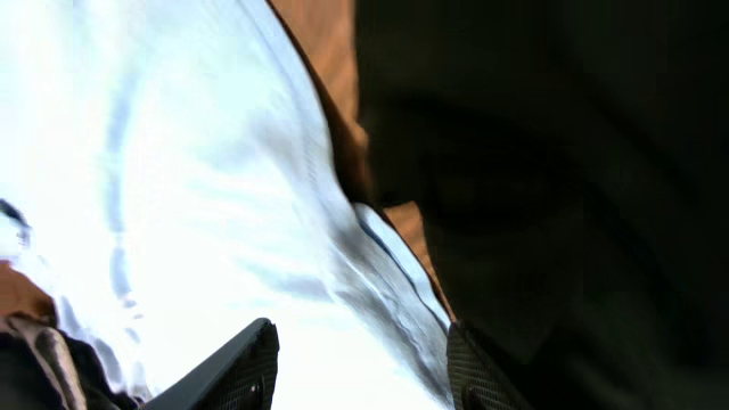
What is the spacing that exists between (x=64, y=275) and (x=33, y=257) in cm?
8.1

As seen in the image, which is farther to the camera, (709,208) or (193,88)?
(193,88)

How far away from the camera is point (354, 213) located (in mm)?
157

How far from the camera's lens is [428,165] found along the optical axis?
12.9 centimetres

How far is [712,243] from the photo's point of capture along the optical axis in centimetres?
9.9

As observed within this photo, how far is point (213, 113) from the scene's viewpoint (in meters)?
0.17

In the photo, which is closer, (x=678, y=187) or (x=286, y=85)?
(x=678, y=187)

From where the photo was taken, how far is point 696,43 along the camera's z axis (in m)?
0.08

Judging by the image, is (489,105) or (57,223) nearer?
(489,105)

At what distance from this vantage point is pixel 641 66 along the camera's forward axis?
8.7 cm

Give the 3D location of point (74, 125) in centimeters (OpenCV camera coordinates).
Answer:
(-19.6, -5.3, 25.0)

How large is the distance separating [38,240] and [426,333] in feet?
1.68

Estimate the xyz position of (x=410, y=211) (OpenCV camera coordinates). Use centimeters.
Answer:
(1.9, 0.3, 14.2)

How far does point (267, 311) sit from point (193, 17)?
0.17 meters

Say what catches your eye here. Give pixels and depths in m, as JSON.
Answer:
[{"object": "black garment", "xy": [548, 171], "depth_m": 0.111}]

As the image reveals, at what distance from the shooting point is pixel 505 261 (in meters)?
0.13

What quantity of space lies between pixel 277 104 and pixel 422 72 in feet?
0.21

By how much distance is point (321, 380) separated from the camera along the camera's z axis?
0.26 m
